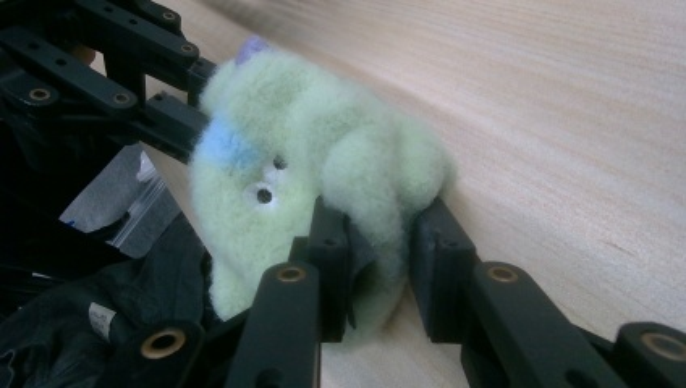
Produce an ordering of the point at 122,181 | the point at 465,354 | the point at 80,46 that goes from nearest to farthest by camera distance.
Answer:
the point at 465,354 → the point at 80,46 → the point at 122,181

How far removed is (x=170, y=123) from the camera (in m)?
0.128

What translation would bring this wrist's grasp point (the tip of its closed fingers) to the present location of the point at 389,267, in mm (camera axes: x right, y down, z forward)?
(2, 11, -27)

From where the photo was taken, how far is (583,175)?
0.101m

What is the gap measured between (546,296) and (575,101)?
3.10 inches

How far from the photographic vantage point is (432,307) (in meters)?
0.074

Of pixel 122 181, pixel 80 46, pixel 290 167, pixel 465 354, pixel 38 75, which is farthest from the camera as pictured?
pixel 122 181

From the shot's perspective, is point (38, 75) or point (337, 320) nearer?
point (337, 320)

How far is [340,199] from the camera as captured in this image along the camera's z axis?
0.083 m

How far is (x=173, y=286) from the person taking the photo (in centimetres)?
28.2

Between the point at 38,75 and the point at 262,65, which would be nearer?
the point at 262,65

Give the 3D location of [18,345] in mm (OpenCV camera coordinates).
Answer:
(-258, 121, 279)

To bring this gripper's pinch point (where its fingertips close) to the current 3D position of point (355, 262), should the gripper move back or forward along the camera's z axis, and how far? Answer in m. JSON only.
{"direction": "back", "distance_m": 0.030}

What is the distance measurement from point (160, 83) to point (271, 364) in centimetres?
25.2

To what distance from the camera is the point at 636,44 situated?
0.109 m

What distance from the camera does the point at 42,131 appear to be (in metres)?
0.123

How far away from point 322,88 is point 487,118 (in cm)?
6.4

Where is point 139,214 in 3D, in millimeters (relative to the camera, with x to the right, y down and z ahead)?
(-788, 79, 1364)

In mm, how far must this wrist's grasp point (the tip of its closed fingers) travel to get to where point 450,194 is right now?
29

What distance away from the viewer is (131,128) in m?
0.128

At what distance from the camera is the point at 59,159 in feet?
0.626

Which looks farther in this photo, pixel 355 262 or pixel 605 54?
pixel 605 54

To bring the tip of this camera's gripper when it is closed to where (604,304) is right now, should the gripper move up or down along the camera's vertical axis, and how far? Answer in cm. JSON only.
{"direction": "down", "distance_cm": 2.1}

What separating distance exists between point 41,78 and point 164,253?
0.702 feet

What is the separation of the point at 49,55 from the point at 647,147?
195 mm

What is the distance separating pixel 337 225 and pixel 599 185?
0.077 meters

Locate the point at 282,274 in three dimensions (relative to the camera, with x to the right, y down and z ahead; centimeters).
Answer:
(-1.2, 1.5, 6.8)
